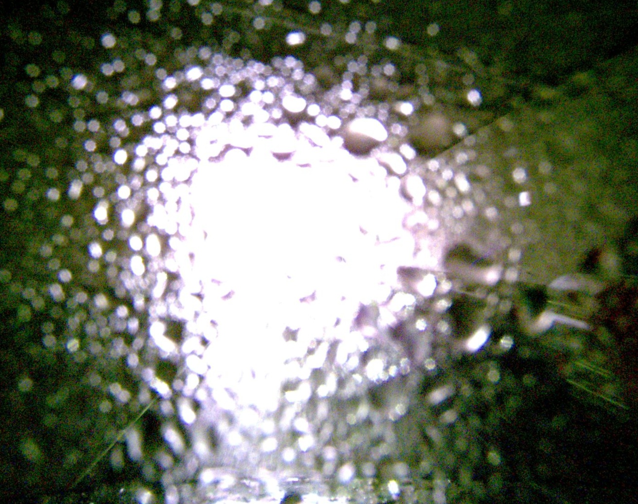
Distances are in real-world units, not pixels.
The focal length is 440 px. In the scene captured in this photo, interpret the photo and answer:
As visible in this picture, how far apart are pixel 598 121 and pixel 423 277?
419 inches

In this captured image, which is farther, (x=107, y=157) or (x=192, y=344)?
(x=107, y=157)

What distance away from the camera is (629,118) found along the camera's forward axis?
10.3 meters

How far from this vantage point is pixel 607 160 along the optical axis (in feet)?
36.3

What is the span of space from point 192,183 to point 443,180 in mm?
14582

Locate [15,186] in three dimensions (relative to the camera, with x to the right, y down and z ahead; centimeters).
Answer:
(-700, -149, 993)

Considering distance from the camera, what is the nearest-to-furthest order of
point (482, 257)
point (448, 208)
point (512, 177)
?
point (512, 177) < point (482, 257) < point (448, 208)

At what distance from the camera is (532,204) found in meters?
14.5

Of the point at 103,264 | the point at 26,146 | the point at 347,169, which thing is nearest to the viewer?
the point at 26,146

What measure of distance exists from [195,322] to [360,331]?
350 centimetres

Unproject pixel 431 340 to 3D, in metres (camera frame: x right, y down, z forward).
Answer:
(1.95, 1.53, 7.80)

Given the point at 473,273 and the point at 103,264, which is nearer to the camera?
the point at 103,264

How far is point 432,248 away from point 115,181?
1691cm

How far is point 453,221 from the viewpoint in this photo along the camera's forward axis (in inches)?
864

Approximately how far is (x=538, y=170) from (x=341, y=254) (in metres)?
50.5

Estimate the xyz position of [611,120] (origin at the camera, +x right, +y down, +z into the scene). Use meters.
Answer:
(6.94, -3.10, 10.90)

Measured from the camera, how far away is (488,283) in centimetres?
1670

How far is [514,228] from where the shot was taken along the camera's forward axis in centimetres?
1587

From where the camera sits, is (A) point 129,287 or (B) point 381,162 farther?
(B) point 381,162

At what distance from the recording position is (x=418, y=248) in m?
28.3

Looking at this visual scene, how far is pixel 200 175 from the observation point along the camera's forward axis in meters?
27.6

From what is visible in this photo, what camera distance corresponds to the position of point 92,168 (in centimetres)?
1375

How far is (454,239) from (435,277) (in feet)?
7.69
